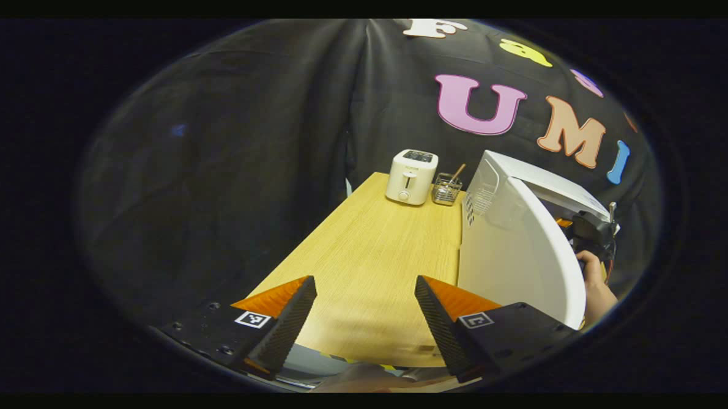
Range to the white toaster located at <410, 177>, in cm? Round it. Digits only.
50
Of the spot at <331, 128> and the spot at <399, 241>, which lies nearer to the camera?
spot at <399, 241>
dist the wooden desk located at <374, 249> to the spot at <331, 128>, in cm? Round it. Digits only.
48
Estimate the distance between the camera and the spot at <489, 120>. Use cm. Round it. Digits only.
51
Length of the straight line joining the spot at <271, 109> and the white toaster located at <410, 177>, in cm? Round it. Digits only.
42
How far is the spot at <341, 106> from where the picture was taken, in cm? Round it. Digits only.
61
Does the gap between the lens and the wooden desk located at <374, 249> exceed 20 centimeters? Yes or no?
Yes
